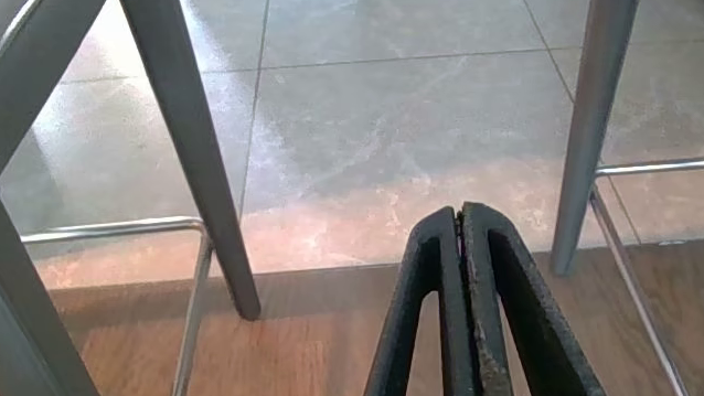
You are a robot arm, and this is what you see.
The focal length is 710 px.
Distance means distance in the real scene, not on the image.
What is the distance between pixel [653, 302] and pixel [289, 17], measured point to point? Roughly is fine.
~1.11m

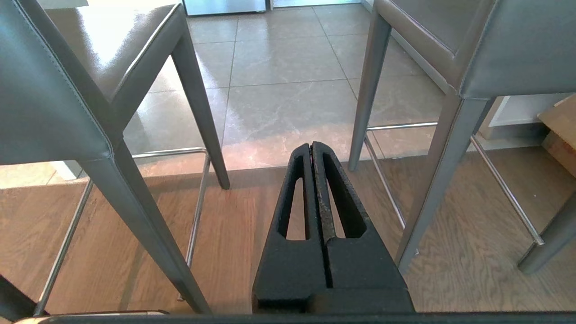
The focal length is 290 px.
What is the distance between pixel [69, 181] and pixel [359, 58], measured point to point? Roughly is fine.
~1.54m

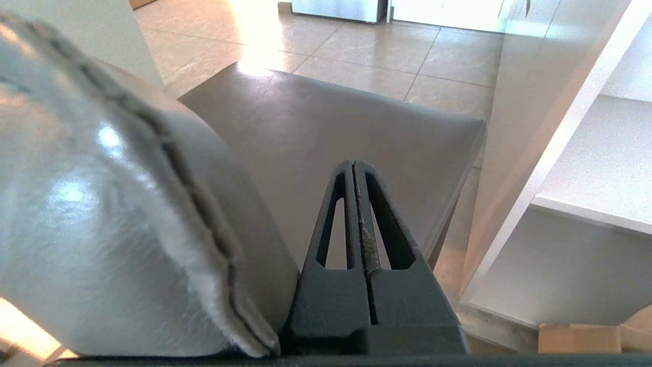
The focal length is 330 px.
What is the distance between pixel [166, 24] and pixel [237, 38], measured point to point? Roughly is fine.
~0.57m

